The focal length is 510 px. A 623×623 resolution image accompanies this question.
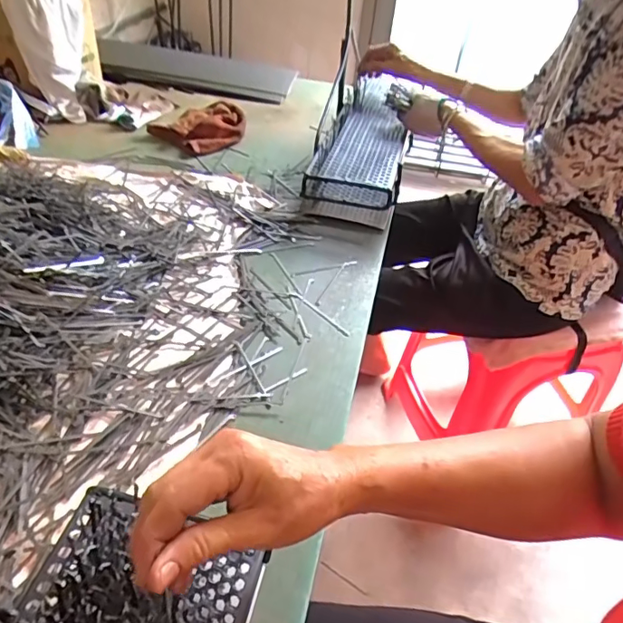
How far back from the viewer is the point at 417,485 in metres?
0.32

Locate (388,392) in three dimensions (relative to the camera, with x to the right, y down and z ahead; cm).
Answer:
(21.6, 22.8, 143.2)

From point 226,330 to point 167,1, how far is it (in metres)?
1.79

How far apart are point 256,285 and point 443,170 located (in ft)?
6.96

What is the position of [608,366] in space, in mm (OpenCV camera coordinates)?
(603, 111, 1030)

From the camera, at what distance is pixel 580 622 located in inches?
39.15

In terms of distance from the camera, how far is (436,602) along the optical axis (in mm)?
1040

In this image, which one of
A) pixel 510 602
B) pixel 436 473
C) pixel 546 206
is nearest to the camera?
pixel 436 473

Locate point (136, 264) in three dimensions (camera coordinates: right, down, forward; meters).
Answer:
(-0.255, -0.068, 0.740)

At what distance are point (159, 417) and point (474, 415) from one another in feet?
2.45

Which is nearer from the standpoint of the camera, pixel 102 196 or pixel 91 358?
pixel 91 358

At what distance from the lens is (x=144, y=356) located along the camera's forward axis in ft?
2.05

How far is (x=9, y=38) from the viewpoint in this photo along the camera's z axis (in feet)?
3.65

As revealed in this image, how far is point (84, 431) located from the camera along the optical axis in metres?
0.54

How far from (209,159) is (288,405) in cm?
66.1

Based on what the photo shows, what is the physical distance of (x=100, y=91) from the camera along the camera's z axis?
1.16 metres

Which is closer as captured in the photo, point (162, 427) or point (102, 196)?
point (162, 427)

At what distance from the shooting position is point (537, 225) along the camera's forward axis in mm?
832

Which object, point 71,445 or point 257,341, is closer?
point 71,445

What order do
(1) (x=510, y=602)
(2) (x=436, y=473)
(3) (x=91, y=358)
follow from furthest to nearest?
(1) (x=510, y=602), (3) (x=91, y=358), (2) (x=436, y=473)

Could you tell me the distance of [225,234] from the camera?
0.83m

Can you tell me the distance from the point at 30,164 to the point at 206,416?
65.9 centimetres

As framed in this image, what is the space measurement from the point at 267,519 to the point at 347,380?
13.94 inches
